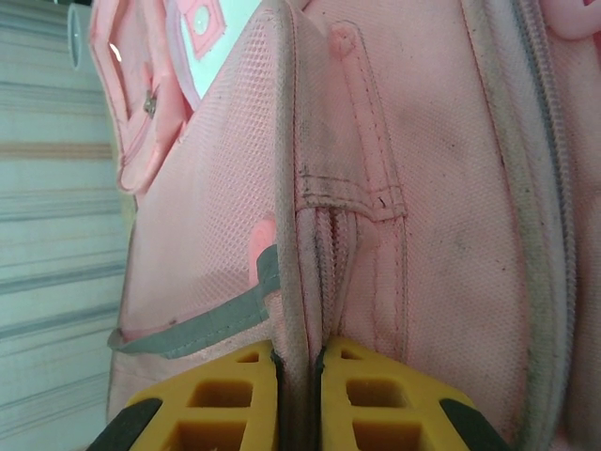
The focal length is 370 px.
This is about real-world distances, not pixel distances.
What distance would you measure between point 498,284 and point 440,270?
0.014 m

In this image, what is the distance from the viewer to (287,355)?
75 millimetres

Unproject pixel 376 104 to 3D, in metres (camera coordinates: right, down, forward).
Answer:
(0.022, -0.035, 0.108)

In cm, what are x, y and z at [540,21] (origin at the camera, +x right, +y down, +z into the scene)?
(6.0, -5.1, 9.1)

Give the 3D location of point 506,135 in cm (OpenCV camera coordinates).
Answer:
(5.3, -2.3, 9.4)

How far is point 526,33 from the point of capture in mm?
92

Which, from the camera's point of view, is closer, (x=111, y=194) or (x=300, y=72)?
(x=300, y=72)

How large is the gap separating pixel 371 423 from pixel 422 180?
0.219ft

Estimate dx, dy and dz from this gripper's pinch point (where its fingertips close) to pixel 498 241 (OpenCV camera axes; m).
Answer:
(0.050, -0.031, 0.002)

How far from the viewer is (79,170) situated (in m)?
0.666

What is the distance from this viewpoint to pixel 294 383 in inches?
2.89

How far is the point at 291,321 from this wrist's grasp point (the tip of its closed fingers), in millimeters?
23

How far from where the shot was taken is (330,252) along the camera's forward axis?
8.4cm

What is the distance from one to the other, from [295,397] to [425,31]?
0.103 metres

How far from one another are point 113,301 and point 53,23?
51.1 cm

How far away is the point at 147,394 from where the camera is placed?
65 mm

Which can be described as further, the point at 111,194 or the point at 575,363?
the point at 111,194

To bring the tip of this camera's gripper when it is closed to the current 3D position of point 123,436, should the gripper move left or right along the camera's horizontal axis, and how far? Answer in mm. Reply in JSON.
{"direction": "left", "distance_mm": 27}

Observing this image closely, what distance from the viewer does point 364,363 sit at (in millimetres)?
77

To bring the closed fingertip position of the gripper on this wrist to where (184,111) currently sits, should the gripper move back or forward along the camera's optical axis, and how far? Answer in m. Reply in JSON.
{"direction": "forward", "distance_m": 0.137}

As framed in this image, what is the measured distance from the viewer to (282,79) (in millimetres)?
90

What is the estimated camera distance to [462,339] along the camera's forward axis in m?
0.094

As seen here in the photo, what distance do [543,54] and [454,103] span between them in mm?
23

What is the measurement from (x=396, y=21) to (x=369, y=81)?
0.067 ft

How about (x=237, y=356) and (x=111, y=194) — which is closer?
(x=237, y=356)
